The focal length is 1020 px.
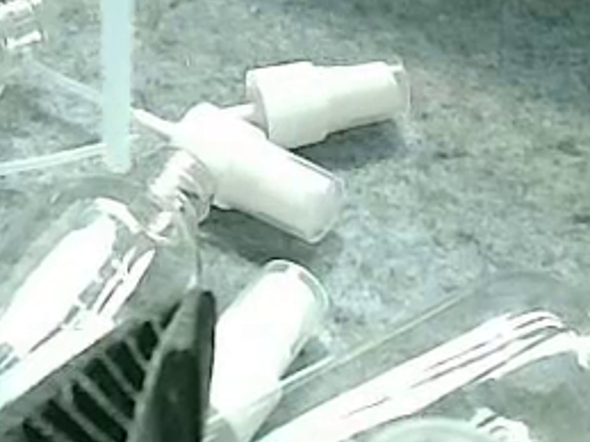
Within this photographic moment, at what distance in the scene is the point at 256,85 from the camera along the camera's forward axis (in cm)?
26.7

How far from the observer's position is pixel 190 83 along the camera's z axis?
0.977 feet

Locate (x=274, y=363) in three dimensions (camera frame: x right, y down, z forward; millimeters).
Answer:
(-4, 29, 215)

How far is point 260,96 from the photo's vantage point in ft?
0.868

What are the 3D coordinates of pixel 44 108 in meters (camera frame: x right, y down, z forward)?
(-0.070, -0.032, 0.287)

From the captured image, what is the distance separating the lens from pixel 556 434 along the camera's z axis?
21.6cm

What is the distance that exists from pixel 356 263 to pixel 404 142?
47 mm

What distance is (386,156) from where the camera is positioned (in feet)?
0.920

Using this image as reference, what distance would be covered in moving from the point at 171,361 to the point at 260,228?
143 mm

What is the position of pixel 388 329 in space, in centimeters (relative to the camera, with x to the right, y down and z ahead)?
(2.1, 2.4, 23.4)

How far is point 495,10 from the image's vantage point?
33.1 centimetres

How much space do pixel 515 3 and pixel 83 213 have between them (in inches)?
7.19

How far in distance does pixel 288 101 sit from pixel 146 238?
6.9 cm

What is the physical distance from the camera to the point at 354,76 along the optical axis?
0.898 ft

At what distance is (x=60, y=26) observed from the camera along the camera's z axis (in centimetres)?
31.3

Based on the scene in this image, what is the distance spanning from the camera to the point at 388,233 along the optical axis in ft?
0.854
